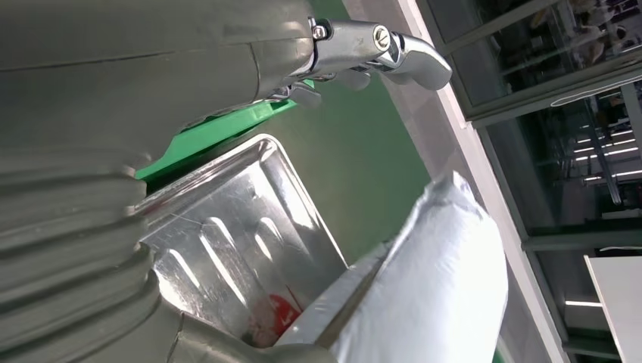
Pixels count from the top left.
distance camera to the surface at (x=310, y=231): 34.8 cm
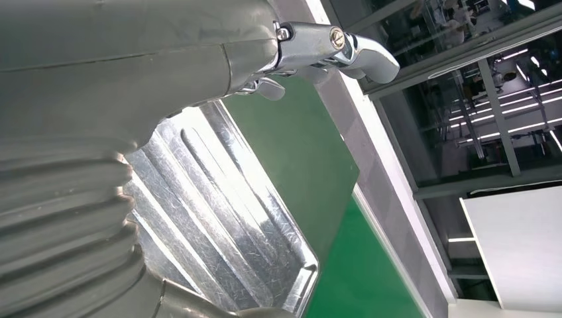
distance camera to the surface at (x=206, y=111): 33.8 cm
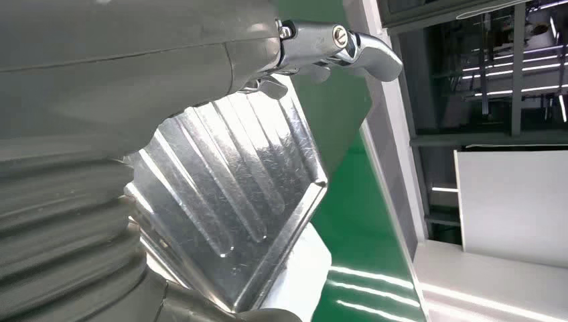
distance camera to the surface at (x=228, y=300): 29.6 cm
